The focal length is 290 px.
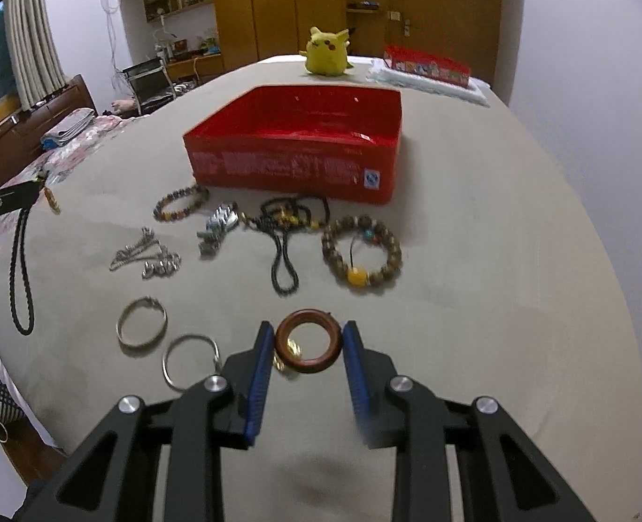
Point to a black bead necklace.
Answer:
[287,230]

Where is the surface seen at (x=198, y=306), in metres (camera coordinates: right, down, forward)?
(-0.098, 0.037, 0.215)

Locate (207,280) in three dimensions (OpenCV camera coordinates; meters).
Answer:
(-0.097, 0.016, 0.233)

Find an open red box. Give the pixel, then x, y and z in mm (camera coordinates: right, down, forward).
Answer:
[298, 150], at (-21, -110, 273)

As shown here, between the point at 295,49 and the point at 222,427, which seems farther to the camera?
the point at 295,49

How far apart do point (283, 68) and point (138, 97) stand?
211.7 centimetres

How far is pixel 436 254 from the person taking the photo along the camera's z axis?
0.25 metres

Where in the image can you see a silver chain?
(146, 253)

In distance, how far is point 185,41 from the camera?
7.707ft

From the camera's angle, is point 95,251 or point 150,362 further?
point 95,251

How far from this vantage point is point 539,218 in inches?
11.35

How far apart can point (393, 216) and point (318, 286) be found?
11.5 cm

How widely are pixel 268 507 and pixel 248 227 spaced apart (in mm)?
240

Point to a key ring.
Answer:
(190,361)

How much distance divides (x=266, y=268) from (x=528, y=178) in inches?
16.30

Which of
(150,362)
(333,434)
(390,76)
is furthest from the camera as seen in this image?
(390,76)

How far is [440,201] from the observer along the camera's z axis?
0.30 metres

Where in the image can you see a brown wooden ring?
(308, 345)

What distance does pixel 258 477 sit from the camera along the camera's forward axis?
132mm

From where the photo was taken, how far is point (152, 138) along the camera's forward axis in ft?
1.56

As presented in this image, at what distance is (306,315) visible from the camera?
12.6 cm

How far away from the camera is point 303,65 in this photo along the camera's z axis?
886mm

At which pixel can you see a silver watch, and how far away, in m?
(219, 227), 0.265 m
